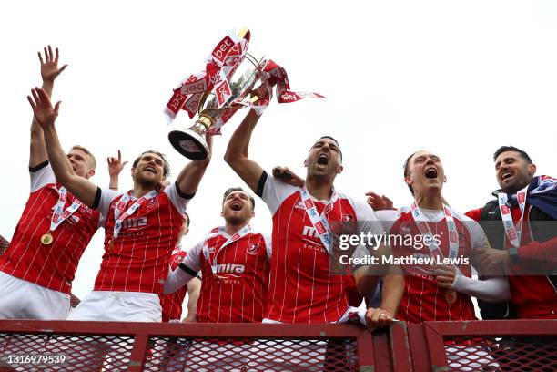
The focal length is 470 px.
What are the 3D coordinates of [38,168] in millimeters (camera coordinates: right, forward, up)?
(-2327, 4590, 172)

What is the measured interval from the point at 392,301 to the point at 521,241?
1.27 meters

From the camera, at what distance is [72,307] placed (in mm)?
6688

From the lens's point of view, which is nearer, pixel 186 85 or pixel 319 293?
pixel 319 293

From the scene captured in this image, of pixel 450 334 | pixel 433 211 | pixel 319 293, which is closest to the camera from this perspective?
pixel 450 334

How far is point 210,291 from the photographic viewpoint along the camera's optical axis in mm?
4332

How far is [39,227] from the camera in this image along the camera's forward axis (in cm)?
423

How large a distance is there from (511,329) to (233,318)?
100 inches

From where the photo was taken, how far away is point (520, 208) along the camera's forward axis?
3.53 m

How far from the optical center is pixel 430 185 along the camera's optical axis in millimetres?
4020

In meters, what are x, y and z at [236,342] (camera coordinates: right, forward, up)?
(-0.20, 2.28, -0.75)

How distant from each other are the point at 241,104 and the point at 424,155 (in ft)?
5.72

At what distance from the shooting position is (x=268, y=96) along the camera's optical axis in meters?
4.08

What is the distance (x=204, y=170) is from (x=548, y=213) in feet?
8.76

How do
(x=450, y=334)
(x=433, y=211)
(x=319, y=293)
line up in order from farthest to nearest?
(x=433, y=211) → (x=319, y=293) → (x=450, y=334)

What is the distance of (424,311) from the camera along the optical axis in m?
3.26

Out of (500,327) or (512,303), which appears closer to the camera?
(500,327)

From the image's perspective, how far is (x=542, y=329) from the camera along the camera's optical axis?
2066 millimetres

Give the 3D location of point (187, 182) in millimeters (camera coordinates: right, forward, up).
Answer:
(-778, 4062, 27)

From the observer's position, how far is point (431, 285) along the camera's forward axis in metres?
3.34

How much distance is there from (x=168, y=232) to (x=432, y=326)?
256 centimetres

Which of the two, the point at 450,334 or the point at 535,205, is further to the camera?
the point at 535,205

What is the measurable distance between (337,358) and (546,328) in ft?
3.03
